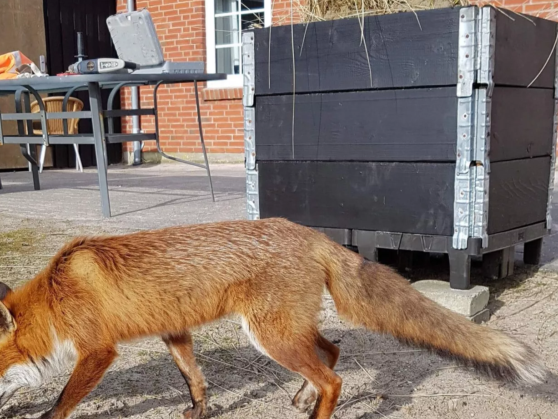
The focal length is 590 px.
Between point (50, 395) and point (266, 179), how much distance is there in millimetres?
1890

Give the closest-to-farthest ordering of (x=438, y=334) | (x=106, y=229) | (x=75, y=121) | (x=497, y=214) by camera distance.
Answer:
1. (x=438, y=334)
2. (x=497, y=214)
3. (x=106, y=229)
4. (x=75, y=121)

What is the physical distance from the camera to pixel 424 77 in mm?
3187

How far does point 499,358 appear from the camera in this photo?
2.09 m

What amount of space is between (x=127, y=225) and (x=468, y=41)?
3.30 metres

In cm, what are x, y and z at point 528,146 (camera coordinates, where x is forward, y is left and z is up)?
(363, -152, 38)

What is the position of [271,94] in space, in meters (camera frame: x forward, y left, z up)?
(3.67, 0.05, 0.72)

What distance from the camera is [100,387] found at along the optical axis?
2508 mm

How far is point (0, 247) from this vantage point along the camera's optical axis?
4.70m

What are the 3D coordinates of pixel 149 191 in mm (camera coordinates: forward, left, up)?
(7825, 1731, 247)

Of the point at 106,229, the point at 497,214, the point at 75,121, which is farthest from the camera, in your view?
the point at 75,121

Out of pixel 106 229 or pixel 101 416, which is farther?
pixel 106 229

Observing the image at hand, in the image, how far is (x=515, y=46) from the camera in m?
3.32

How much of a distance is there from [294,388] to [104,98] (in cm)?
1126

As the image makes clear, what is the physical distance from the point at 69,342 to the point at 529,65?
9.70ft

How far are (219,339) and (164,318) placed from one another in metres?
1.02

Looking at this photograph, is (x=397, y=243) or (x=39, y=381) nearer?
(x=39, y=381)

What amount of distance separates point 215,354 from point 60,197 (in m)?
5.10

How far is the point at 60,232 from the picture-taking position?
512 centimetres

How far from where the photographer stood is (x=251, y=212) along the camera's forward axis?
12.8ft

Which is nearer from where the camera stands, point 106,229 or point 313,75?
point 313,75

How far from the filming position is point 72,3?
11745mm

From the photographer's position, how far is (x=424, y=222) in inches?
130
